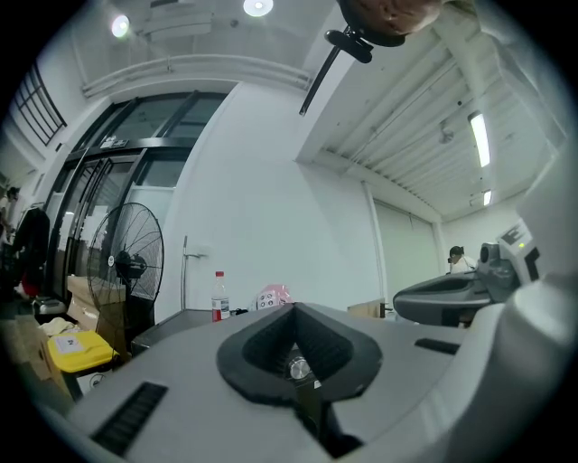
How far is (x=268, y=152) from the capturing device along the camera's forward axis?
1415 mm

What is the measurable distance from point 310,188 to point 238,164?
2.640 ft

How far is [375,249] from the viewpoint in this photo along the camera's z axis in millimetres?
1629

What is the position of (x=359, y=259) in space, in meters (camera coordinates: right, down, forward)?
(0.799, 0.296, 1.479)

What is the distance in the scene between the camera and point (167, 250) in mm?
822

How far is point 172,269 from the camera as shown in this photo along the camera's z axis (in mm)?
806

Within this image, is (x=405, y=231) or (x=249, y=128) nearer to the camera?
(x=249, y=128)

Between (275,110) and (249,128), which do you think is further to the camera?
(275,110)

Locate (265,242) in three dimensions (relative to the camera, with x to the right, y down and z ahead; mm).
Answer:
(-216, 77, 1146)

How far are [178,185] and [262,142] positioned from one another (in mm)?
1040

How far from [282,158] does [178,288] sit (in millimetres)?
1606

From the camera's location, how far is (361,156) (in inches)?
66.25

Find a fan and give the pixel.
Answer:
[127, 263]

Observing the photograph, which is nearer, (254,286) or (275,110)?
(254,286)

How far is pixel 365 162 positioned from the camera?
1.770 meters

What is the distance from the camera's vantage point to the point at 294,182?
1.427m

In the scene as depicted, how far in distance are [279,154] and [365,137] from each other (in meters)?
1.097

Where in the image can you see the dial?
(298, 366)

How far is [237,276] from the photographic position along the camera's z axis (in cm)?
99.5
